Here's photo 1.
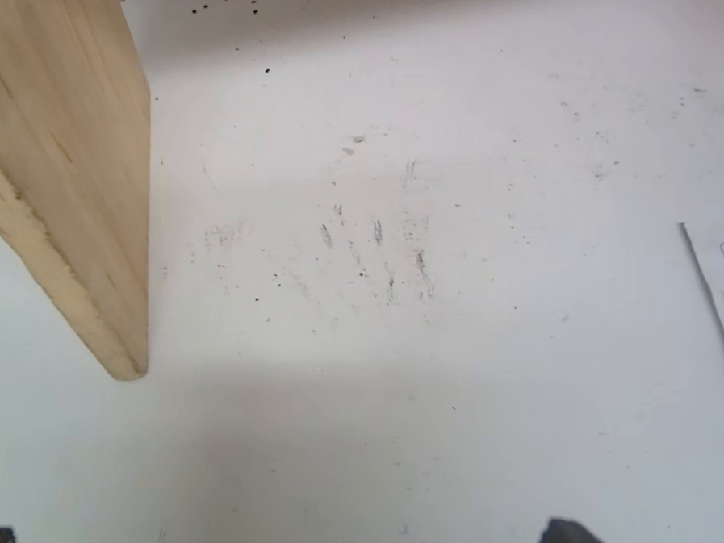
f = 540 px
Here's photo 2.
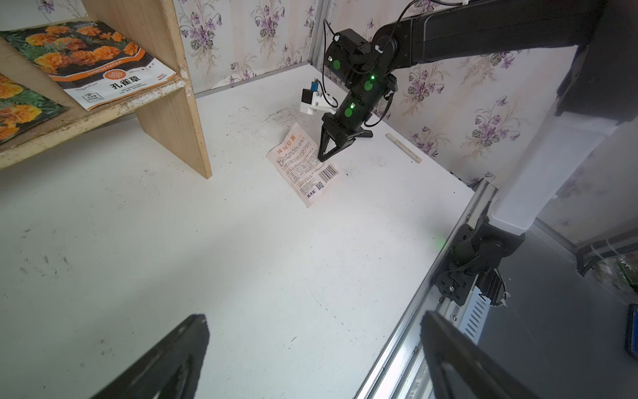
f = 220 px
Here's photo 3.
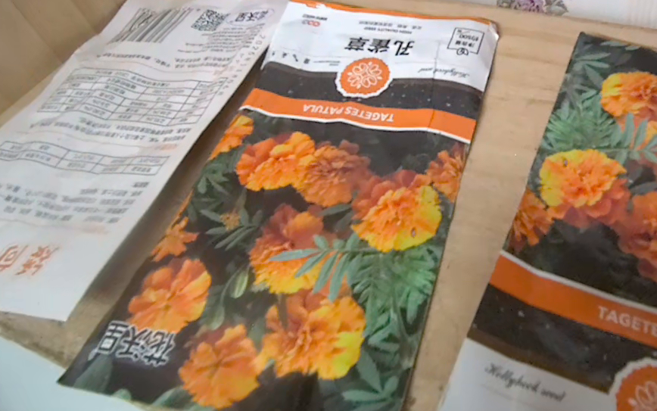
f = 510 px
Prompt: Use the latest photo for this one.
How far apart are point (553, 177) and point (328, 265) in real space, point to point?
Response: 8.2 centimetres

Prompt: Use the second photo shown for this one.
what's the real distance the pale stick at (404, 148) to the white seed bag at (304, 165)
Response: 33.3 centimetres

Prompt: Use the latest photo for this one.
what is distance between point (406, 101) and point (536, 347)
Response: 10.7 centimetres

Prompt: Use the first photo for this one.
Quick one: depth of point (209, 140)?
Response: 30.8 centimetres

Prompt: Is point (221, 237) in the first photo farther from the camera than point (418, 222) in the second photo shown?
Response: No

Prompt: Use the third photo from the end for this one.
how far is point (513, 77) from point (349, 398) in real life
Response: 21.1 centimetres

